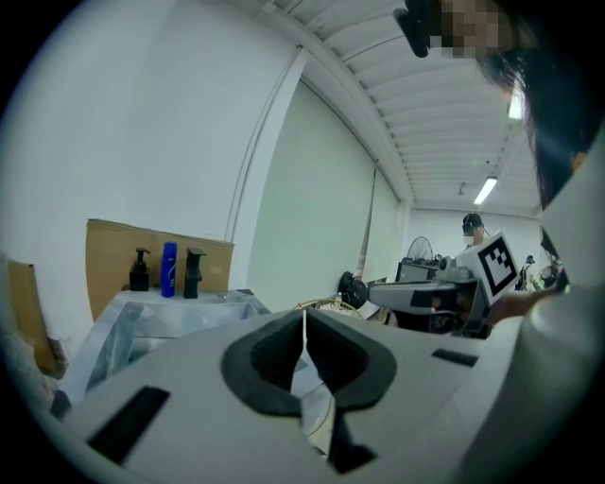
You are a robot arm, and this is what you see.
**Question:** How far off is the spot at x=285, y=202 from whoever took this picture?
**Answer:** Roughly 95.5 cm

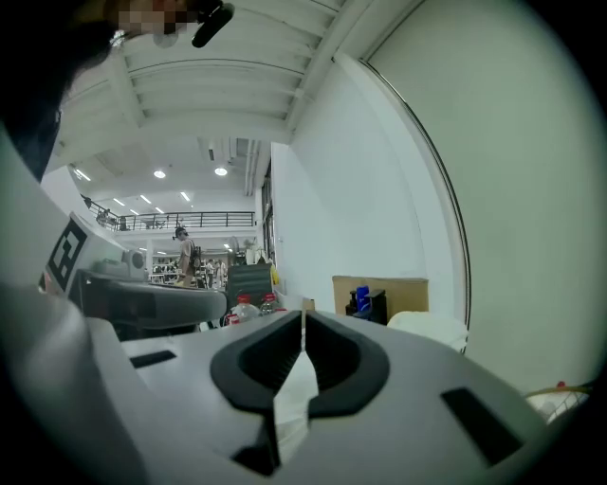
**Question:** How far off is the spot at x=174, y=206 from whoever took this picture?
**Answer:** Roughly 492.6 cm

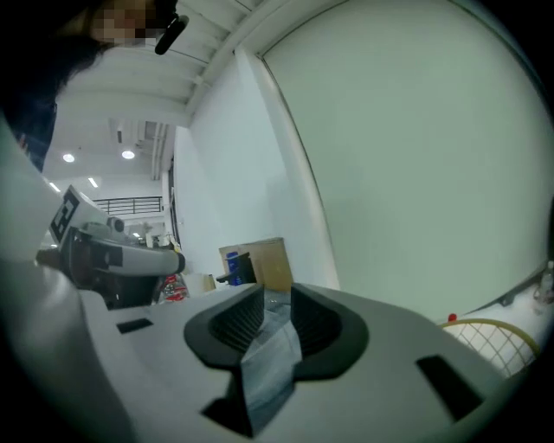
**Question:** How far off is the spot at x=226, y=293 from whoever took this picture?
**Answer:** Roughly 7.5 cm

